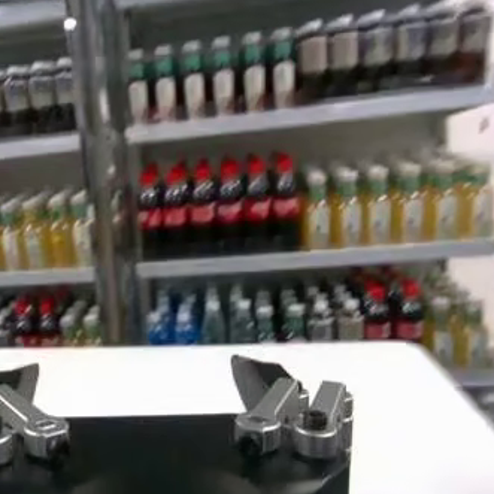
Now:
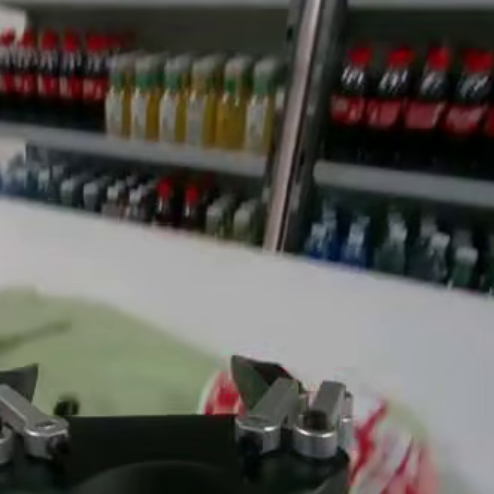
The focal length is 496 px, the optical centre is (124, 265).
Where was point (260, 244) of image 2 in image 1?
[107, 339]
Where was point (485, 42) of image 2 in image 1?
[238, 153]
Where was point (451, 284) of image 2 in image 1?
[263, 339]
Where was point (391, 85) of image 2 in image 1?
[175, 195]
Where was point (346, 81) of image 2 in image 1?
[142, 197]
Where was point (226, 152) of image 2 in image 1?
[65, 268]
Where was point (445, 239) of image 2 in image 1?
[247, 302]
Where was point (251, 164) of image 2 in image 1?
[86, 274]
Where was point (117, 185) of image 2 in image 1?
out of view
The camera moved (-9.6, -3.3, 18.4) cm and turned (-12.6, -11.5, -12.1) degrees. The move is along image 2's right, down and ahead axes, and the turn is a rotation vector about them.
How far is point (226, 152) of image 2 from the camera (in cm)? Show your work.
Same point in image 1: (65, 268)
Lens distortion: small
With the camera's turn undone = (65, 268) rotated by (12.6, 11.5, 12.1) degrees = (177, 156)
Shift in x = 177 − 226 = -49 px
Pixels from centre = 177 − 124 = 53 px
Depth = (focal length × move right − pixels from centre × move ahead) / shift = (496 × (-9.6) − 53 × 18.4) / (-49) = (-4761.6 − 975.2) / (-49) = -5736.8 / (-49) = 117.1 cm
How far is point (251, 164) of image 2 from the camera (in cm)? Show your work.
Same point in image 1: (86, 274)
Lens distortion: small
With the camera's turn undone = (86, 274) rotated by (12.6, 11.5, 12.1) degrees = (197, 166)
Shift in x = 197 − 251 = -54 px
Pixels from centre = 197 − 124 = 73 px
Depth = (focal length × move right − pixels from centre × move ahead) / shift = (496 × (-9.6) − 73 × 18.4) / (-54) = (-4761.6 − 1343.2) / (-54) = -6104.8 / (-54) = 113.1 cm
